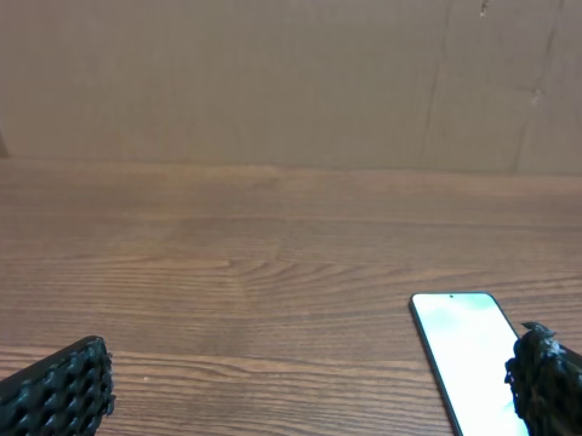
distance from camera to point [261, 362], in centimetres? It's about 30 cm away.
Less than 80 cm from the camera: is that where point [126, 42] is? Yep.
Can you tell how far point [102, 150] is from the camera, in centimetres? Its depth is about 64 cm.
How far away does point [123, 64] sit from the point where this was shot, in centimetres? I'd estimate 57 cm.
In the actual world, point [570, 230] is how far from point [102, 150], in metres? 0.67 m
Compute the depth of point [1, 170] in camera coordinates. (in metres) Around 0.61 m.
